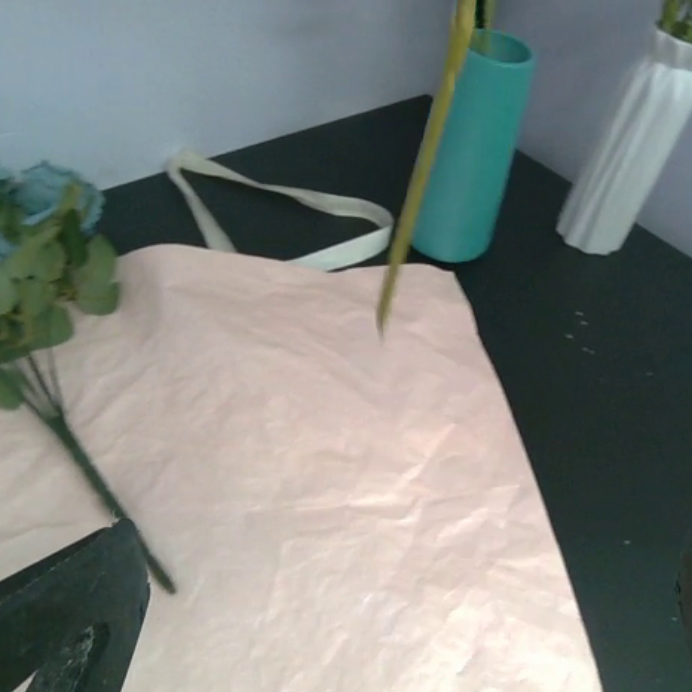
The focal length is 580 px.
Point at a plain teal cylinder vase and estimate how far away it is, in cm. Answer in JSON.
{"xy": [468, 178], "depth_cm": 55.8}
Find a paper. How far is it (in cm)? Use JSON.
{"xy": [325, 478], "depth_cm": 43.6}
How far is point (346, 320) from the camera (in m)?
0.542
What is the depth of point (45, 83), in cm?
51.4
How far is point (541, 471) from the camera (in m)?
0.479
